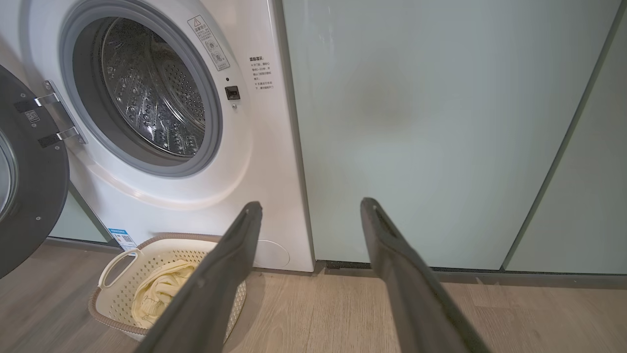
Which object, the spot at pixel (474, 274) or the spot at pixel (394, 198), has more distance to the camera? Answer in a sentence.
=> Of the spot at pixel (474, 274) and the spot at pixel (394, 198), the more distant from the viewpoint is the spot at pixel (474, 274).
the depth at the spot at pixel (532, 249) (inches)? Answer in a sentence.
=> The estimated depth of the spot at pixel (532, 249) from the camera is 19.0 in.
Check whether the spot at pixel (571, 210) lies at a greater depth than the spot at pixel (77, 172).
=> no
Figure out whether the spot at pixel (306, 286) or the spot at pixel (127, 83) is nearer the camera. Answer in a sentence.
=> Out of the spot at pixel (127, 83) and the spot at pixel (306, 286), closest to the camera is the spot at pixel (127, 83).
